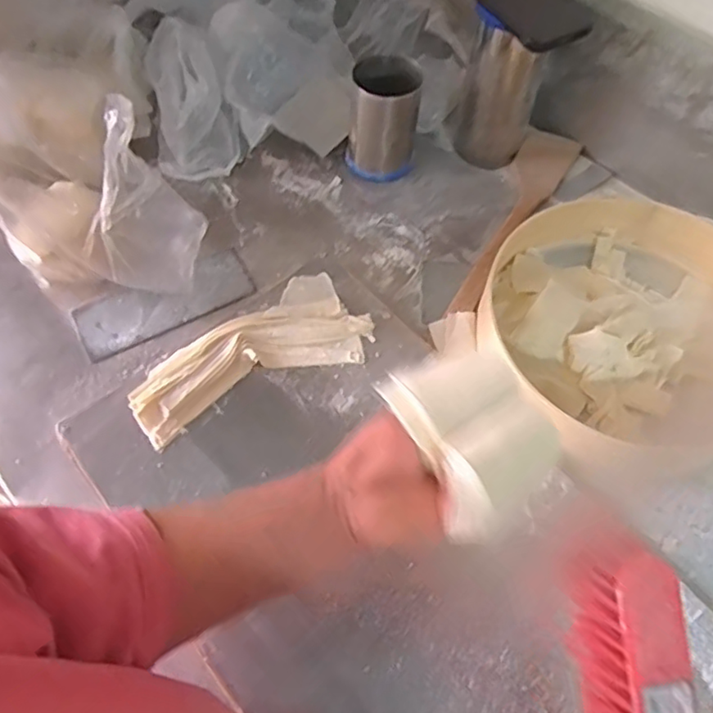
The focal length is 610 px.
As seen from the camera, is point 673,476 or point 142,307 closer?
point 673,476

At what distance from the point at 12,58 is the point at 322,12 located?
412 mm

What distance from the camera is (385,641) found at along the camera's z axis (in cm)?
50.7

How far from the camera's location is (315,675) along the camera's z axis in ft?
1.627

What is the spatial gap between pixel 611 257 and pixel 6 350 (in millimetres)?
681

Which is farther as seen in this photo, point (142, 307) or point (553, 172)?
point (553, 172)

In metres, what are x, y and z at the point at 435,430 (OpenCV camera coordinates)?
(0.046, 0.044, 0.364)

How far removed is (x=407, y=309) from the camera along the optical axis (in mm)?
694

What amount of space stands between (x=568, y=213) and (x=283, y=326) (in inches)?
13.39

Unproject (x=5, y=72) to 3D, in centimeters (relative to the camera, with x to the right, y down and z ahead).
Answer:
(-38.8, -31.3, 65.8)

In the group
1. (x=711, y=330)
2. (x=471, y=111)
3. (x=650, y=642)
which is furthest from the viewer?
(x=471, y=111)

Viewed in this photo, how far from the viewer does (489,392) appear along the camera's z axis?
1.215ft

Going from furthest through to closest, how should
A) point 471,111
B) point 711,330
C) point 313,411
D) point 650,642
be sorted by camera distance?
point 471,111, point 711,330, point 313,411, point 650,642

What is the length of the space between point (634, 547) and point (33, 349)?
589 millimetres

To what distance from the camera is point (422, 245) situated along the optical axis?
2.438 ft

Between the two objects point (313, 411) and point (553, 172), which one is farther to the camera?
point (553, 172)

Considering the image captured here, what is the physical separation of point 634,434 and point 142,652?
499mm

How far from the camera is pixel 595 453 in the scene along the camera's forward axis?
0.614 m

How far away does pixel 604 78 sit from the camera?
752 mm

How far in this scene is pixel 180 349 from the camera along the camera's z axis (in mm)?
630

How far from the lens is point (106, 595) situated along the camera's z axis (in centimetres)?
31.4

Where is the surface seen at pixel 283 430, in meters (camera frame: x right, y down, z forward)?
(-0.072, 0.073, 0.598)

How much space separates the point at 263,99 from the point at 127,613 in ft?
2.181
